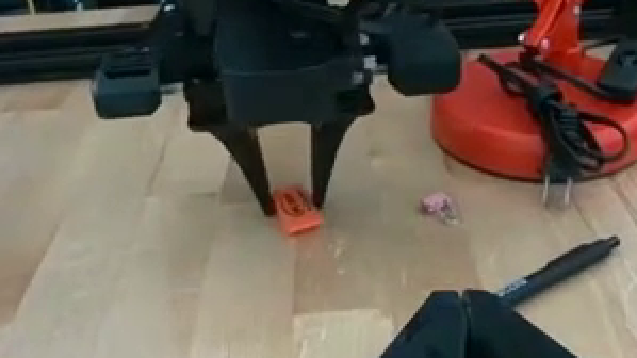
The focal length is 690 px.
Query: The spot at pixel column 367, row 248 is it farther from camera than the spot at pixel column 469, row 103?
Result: No
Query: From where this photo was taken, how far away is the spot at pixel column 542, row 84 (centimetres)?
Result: About 41.8 cm
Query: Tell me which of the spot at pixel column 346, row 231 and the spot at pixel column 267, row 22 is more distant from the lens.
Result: The spot at pixel column 346, row 231
